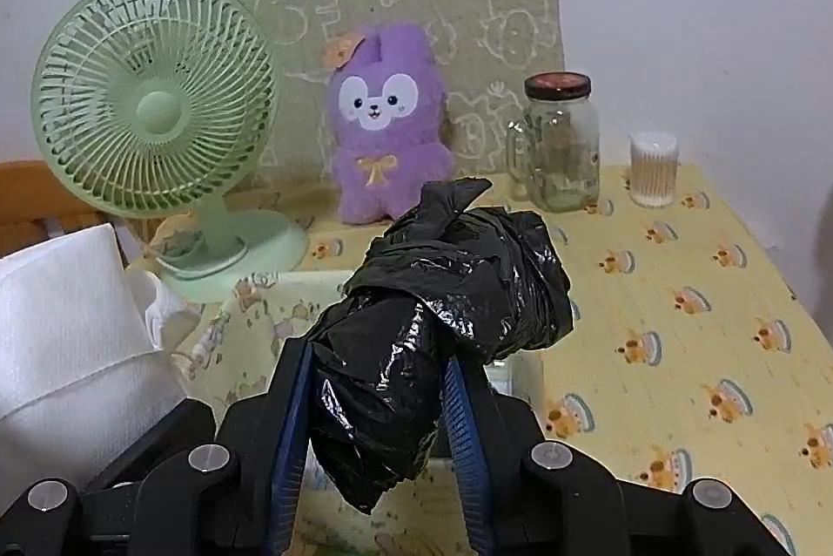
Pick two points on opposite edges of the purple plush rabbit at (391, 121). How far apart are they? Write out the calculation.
Actual size ≈ 12.6 cm
Edge pixels: (332, 129), (444, 115)
Apparent size = √((444 − 332)² + (129 − 115)²) = 113 px
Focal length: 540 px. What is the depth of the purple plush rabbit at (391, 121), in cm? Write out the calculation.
Depth = focal length × actual size / apparent size = 540 × 12.6 / 113 = 60.2 cm
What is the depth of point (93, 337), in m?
0.121
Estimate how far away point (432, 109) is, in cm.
57.4
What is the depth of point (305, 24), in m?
0.622
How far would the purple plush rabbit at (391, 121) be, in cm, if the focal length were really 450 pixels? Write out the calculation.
Depth = focal length × actual size / apparent size = 450 × 12.6 / 113 = 50.2 cm
